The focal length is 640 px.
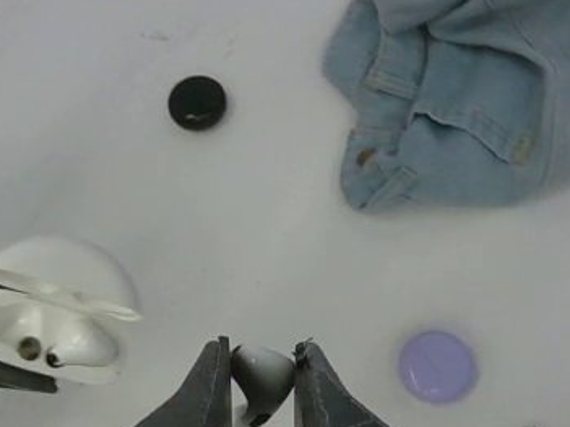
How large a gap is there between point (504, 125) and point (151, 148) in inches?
10.80

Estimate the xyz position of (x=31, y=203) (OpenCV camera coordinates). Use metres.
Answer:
(-0.207, -0.007, 0.516)

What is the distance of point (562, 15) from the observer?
479mm

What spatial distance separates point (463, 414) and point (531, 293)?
0.101 metres

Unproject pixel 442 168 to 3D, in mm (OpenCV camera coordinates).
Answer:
(108, -30, 444)

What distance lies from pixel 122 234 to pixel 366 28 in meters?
0.258

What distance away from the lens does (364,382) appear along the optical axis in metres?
0.426

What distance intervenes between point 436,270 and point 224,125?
8.21 inches

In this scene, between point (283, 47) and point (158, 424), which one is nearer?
point (158, 424)

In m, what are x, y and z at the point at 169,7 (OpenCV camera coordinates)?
(-0.105, -0.186, 0.599)

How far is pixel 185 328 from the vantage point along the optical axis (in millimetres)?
455

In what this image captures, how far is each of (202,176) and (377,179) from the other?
0.476ft

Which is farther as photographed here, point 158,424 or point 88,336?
point 88,336

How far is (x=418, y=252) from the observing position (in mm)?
467

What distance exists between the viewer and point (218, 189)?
50.6 centimetres

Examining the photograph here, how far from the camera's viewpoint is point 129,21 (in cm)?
59.6

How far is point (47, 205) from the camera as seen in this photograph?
1.687 feet

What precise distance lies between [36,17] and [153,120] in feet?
0.577

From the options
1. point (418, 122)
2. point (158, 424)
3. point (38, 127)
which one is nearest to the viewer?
point (158, 424)

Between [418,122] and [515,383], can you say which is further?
[418,122]

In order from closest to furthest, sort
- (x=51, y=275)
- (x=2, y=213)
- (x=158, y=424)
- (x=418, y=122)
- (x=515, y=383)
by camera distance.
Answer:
(x=158, y=424)
(x=51, y=275)
(x=515, y=383)
(x=418, y=122)
(x=2, y=213)

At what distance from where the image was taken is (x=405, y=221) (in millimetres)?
479

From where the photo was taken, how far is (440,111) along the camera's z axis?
45.9cm
